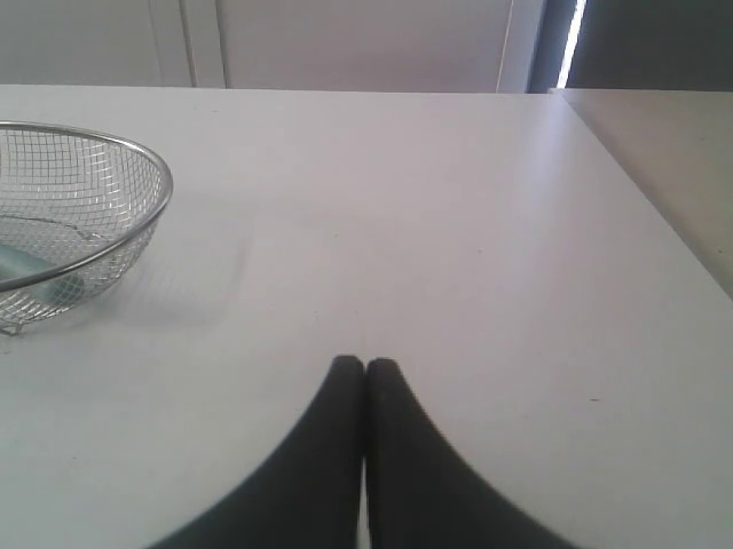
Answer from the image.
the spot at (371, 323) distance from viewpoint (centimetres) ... 35.4
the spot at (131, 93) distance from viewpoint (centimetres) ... 68.0
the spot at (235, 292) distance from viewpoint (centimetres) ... 37.9
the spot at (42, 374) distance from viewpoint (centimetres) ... 31.9
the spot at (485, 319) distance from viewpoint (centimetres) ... 35.7
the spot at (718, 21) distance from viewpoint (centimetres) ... 79.5
